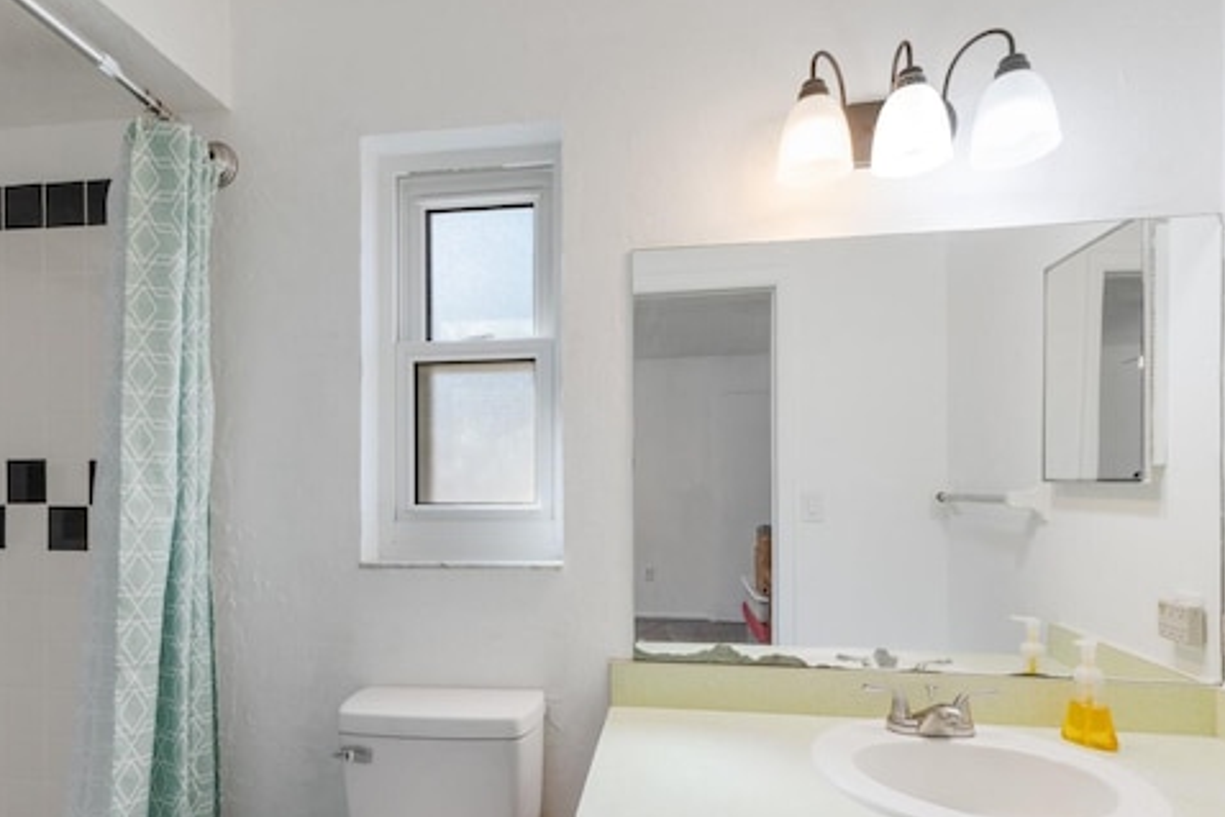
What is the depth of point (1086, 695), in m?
1.188
